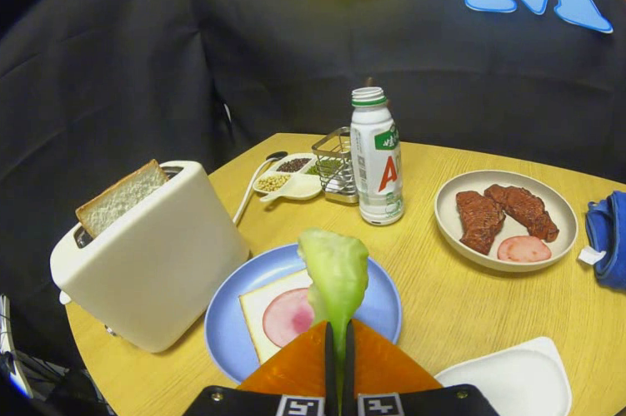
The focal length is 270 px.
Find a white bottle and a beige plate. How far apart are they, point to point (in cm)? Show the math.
White bottle: at (373, 129), depth ≈ 28.6 cm
Beige plate: at (473, 181), depth ≈ 39.1 cm
Difference in the image plane ≈ 17.8 cm
Depth difference = 39.1 - 28.6 = 10.5 cm
Total distance = sqrt(difference in the image plane^2 + depth difference^2) = sqrt(17.8^2 + 10.5^2) = 20.7 cm
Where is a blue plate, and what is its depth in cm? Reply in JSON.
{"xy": [228, 341], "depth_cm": 24.1}
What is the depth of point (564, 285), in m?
0.23
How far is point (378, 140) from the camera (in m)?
0.29
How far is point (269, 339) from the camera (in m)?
0.23
